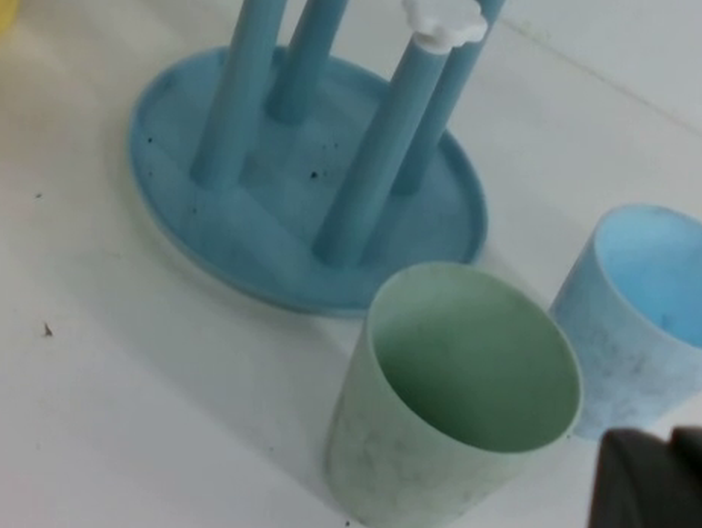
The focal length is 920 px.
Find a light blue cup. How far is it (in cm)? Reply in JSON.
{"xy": [661, 308], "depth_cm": 41.9}
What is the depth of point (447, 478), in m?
0.30
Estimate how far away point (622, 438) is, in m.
0.11
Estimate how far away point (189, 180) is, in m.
0.45
